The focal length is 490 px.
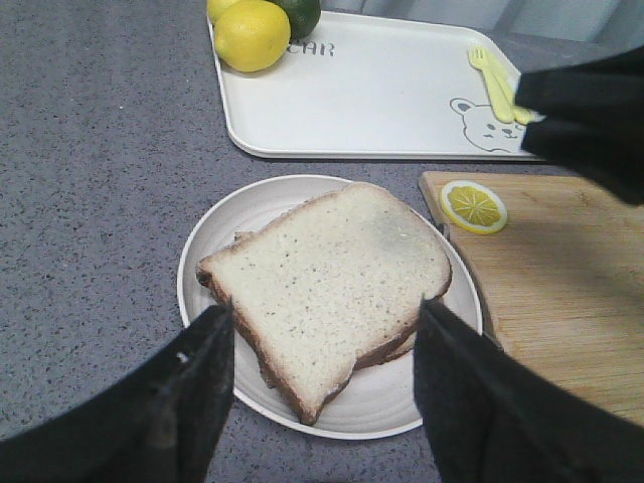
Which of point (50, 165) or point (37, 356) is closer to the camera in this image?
point (37, 356)

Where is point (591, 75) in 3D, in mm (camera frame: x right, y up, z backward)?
(127, 68, -236)

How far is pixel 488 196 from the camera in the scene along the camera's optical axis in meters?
0.439

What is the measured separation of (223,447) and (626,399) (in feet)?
0.846

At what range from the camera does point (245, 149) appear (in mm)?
418

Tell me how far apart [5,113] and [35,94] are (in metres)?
0.033

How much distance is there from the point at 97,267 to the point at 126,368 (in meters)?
0.075

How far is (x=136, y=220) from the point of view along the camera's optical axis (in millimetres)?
352

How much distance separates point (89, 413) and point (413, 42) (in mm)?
641

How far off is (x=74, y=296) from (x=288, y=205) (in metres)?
0.158

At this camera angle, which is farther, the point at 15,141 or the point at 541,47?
the point at 541,47

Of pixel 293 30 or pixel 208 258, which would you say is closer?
pixel 208 258

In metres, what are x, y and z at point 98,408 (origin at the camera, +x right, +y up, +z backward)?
(-0.033, -0.028, -0.074)

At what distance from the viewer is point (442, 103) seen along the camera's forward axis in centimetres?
55.8

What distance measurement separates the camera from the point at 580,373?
331 millimetres

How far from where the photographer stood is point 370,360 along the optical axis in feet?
0.952

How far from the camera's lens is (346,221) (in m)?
0.321

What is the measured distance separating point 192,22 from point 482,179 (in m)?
0.358

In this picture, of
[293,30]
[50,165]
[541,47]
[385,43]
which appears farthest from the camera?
[541,47]

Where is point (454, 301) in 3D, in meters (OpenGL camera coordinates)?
(0.093, -0.058, -0.349)

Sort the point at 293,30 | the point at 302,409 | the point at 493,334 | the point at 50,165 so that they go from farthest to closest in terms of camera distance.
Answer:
the point at 293,30, the point at 50,165, the point at 493,334, the point at 302,409

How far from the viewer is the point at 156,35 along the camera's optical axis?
519 mm

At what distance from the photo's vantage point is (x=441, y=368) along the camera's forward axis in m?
0.097
